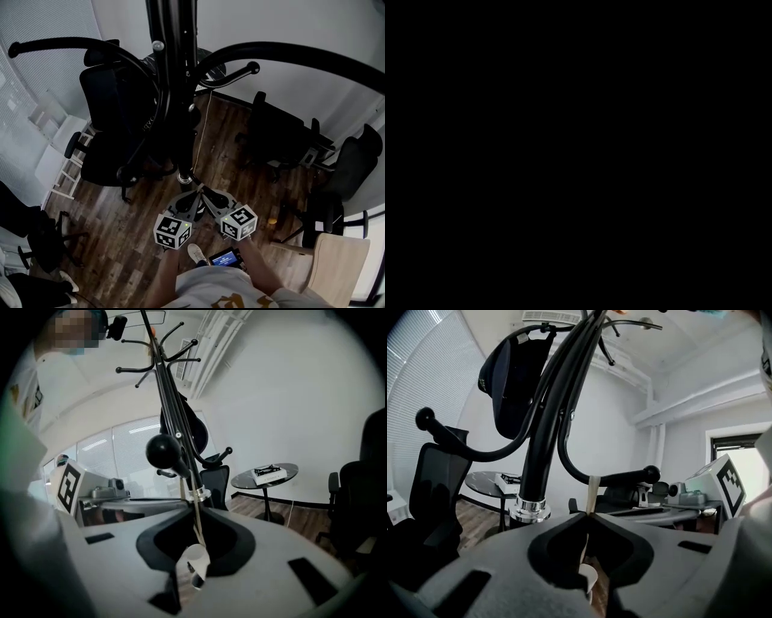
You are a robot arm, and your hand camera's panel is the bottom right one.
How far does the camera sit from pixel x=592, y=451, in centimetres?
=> approx. 159.9 centimetres
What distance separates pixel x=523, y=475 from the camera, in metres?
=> approx. 0.112 metres
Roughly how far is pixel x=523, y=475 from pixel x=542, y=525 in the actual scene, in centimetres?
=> approx. 6.2 centimetres
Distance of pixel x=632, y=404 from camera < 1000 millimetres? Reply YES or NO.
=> NO
